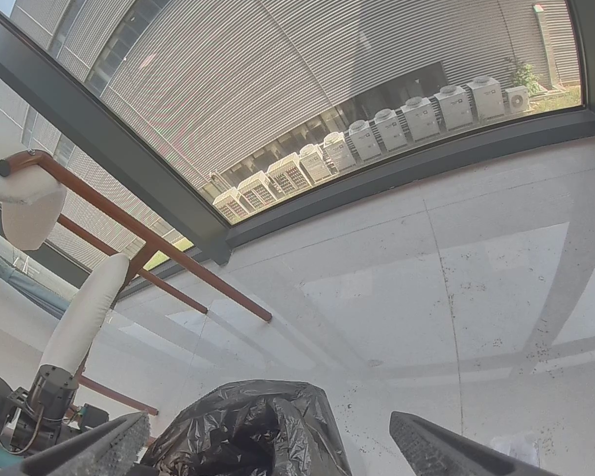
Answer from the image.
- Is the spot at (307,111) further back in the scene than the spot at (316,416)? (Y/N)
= Y
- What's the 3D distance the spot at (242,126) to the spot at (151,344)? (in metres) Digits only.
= 1.004
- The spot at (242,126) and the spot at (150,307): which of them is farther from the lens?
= spot at (150,307)
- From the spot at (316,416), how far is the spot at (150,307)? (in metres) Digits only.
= 1.326
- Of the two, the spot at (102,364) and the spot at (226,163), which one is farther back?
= spot at (102,364)
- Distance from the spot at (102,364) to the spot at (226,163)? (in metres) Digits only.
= 1.449
